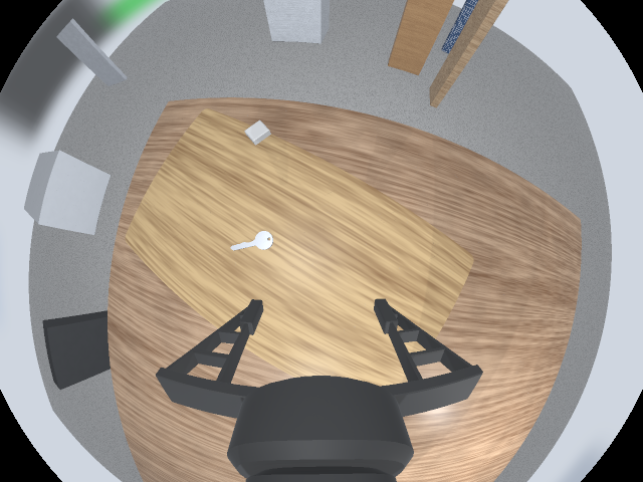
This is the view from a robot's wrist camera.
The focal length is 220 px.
> Which of the key @ (258,242) or the spot at pixel (146,100) is the shorter distance from the camera?
key @ (258,242)
> What's the depth of the block @ (257,133) in this frame (millimeters)? Just the number.
264
> Range to the spot at pixel (122,381) (millimeters)? Just the number.
235
> Need the farther of the spot at pixel (155,289) and the spot at pixel (339,83) from the camera.
spot at pixel (339,83)
> farther from camera: the spot at pixel (400,89) than the spot at pixel (332,250)?
yes
> Depth estimate for the spot at pixel (342,307), please. Measure in millimeters. Just the number.
253
> Not the pixel distance, the real one: how far is the block @ (257,133) from the spot at pixel (339,83) (millimeters)? Just the number.
1469
